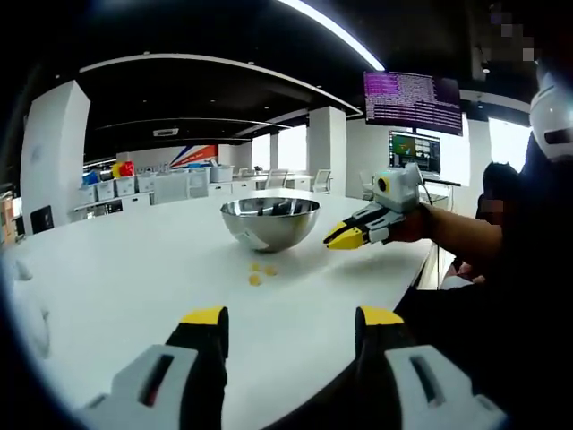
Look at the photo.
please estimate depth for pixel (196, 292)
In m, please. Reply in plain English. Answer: Looking through the camera, pixel (196, 292) is about 0.23m away.
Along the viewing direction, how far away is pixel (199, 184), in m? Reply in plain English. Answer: Along the camera's viewing axis, pixel (199, 184) is 1.38m out.
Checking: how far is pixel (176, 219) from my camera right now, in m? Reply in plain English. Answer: Pixel (176, 219) lies at roughly 0.62m from the camera.
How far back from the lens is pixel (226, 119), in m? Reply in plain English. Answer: The distance from the camera to pixel (226, 119) is 4.87m.
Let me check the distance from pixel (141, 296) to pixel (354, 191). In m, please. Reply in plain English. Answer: The direct distance between pixel (141, 296) and pixel (354, 191) works out to 5.32m.
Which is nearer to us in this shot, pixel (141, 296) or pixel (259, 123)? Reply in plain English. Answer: In the depth comparison of pixel (141, 296) and pixel (259, 123), the closer one is pixel (141, 296).
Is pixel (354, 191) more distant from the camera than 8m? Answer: No
